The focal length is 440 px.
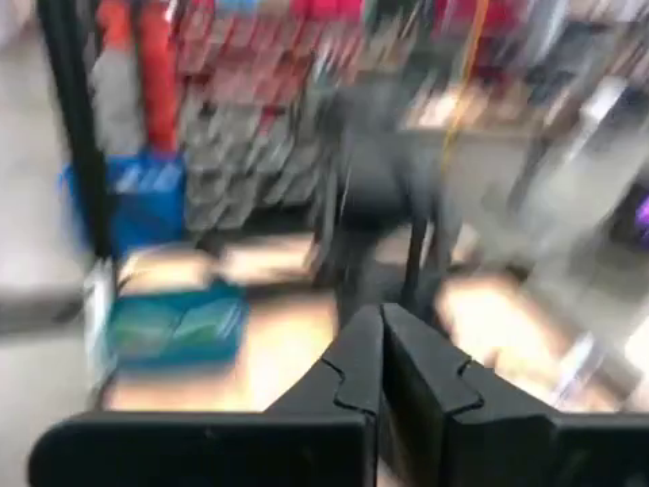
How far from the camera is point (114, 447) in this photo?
1.39 inches

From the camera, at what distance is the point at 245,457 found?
0.04 meters

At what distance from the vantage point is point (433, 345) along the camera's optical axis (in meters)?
0.08

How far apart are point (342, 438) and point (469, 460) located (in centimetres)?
2.6

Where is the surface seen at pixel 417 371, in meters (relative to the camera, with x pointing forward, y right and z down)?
(0.071, 0.015, 0.021)

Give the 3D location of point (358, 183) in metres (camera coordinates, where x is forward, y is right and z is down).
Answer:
(0.283, 0.023, -0.039)

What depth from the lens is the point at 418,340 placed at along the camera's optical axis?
0.267 feet

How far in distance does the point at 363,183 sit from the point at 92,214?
1.469 ft

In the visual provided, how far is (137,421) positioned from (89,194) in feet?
2.01

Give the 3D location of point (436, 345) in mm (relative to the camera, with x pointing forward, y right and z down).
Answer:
(78, 20, 18)

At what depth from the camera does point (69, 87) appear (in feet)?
1.65

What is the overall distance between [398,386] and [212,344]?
1.888 ft

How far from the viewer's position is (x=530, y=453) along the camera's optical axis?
0.124 ft

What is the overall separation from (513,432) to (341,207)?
24.2 cm

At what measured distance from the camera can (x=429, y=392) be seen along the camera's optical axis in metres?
0.07

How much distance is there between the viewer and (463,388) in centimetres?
6.3

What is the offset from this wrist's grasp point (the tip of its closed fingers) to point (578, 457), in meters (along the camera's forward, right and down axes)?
(-0.075, 0.007, -0.002)

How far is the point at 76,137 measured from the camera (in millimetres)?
531
